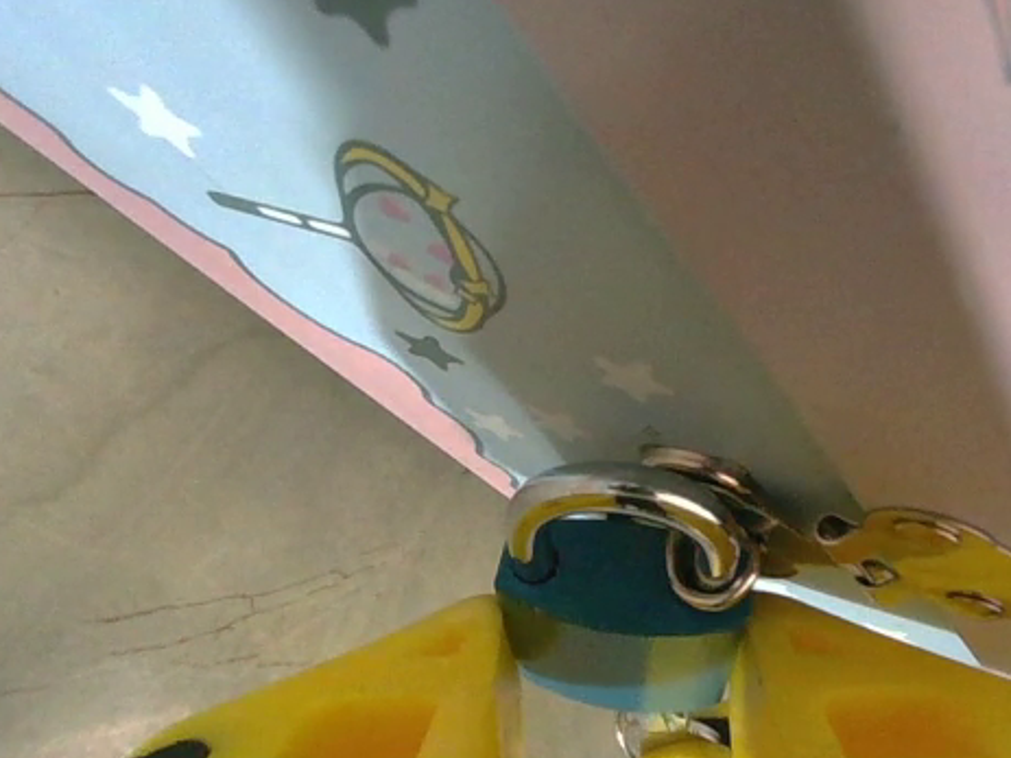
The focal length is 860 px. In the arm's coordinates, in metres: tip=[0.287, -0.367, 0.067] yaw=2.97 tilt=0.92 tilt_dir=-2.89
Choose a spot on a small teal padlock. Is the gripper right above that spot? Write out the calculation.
Small teal padlock: at (627, 569)
Where the gripper would land: (625, 646)
Gap right in the image ≈ -0.007 m
Gap up in the image ≈ 0.013 m
Image right, in the arm's axes = (cos(yaw), sin(yaw)) = (cos(2.97), sin(2.97)) = (-0.985, 0.171)
Image up, in the arm's axes = (-sin(yaw), cos(yaw)) = (-0.171, -0.985)
Move = gap right × image right + gap up × image up = -0.007 × (-0.985, 0.171) + 0.013 × (-0.171, -0.985) = (0.005, -0.014) m
Target = tip + move = (0.287, -0.367) + (0.005, -0.014) = (0.292, -0.381) m
Distance to move = √(0.005² + (-0.014)²) = 0.015 m
Lined up (within 0.02 m)? 0.015 < 0.02, so yes
